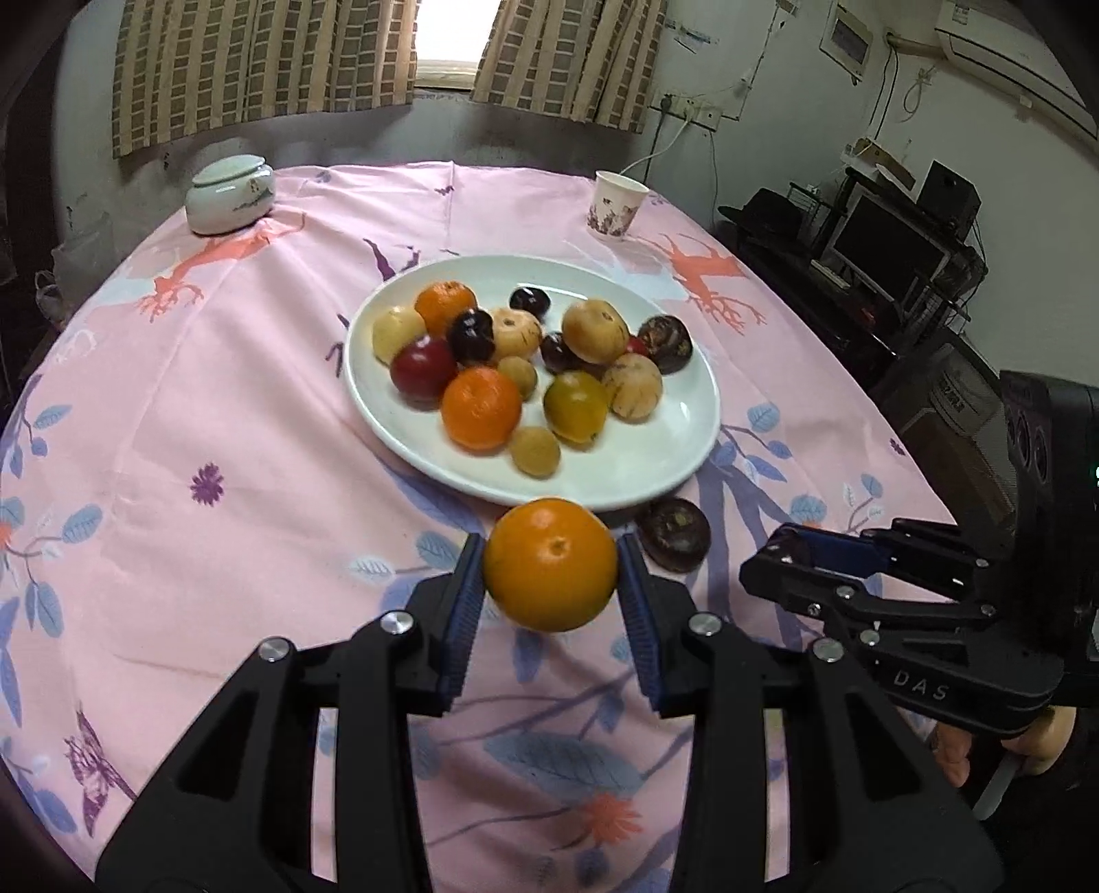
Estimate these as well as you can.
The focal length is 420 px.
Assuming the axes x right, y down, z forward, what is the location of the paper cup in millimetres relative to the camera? (84, -291, 466)
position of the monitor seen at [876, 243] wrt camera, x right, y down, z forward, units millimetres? (1150, -679, 1037)
